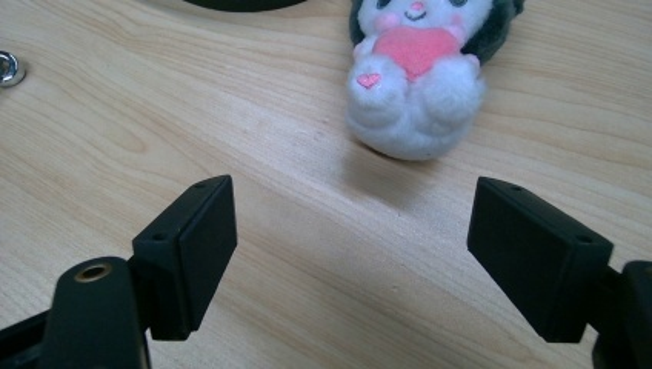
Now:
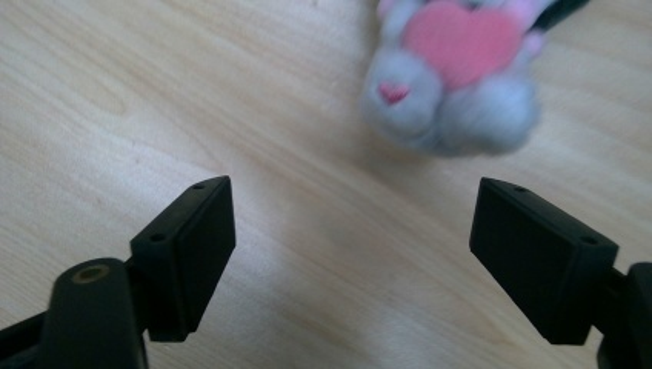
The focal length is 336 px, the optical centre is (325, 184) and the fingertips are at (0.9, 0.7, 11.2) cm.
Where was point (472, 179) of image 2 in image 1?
[458, 190]
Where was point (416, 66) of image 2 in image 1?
[384, 59]
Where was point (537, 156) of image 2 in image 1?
[510, 168]
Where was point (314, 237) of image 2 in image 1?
[312, 251]
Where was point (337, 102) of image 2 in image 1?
[328, 135]
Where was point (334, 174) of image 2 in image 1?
[328, 192]
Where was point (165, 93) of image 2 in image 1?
[181, 135]
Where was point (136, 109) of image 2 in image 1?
[154, 148]
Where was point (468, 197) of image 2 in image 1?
[457, 206]
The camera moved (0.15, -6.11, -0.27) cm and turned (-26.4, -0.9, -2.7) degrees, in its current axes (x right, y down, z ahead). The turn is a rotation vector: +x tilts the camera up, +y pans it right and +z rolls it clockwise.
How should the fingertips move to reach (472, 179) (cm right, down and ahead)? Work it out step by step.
Match in image 1: (458, 190)
Lens distortion: small
Corrected for the turn = (458, 190) rotated by (26.4, 0.9, 2.7) degrees = (482, 32)
Shift in y = 32 - 179 = -147 px
Pixels from centre = 32 - 184 = -152 px
Depth = (focal length * move down - pixels from centre * move ahead) / shift = (336 * (-6.11) - (-152) * (-0.27)) / (-147) = (-2052.96 - 41.04) / (-147) = -2094 / (-147) = 14.2 cm
Right of the camera = (x - centre x) * depth / focal length = (472 - 325) * 14.2 / 336 = 6.2 cm
Down from the camera = (y - centre y) * depth / focal length = (179 - 184) * 14.2 / 336 = -0.2 cm
From the fingertips = (right, down, depth) - fingertips = (6.2, -0.2, 14.2) - (0.9, 0.7, 11.2) = (5.3, -0.9, 3.0) cm
If I closed now, would that point be between the fingertips? no
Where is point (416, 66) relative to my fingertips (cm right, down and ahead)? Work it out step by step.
Match in image 1: (384, 59)
Lens distortion: small
Corrected for the turn = (384, 59) rotated by (26.4, 0.9, 2.7) degrees = (425, -170)
Shift in y = -170 - 66 = -236 px
Pixels from centre = -170 - 184 = -354 px
Depth = (focal length * move down - pixels from centre * move ahead) / shift = (336 * (-6.11) - (-354) * (-0.27)) / (-236) = (-2052.96 - 95.58) / (-236) = -2148.54 / (-236) = 9.1 cm
Right of the camera = (x - centre x) * depth / focal length = (416 - 325) * 9.1 / 336 = 2.5 cm
Down from the camera = (y - centre y) * depth / focal length = (66 - 184) * 9.1 / 336 = -3.2 cm
From the fingertips = (right, down, depth) - fingertips = (2.5, -3.2, 9.1) - (0.9, 0.7, 11.2) = (1.6, -3.9, -2.1) cm
If I closed now, would that point be between the fingertips? no
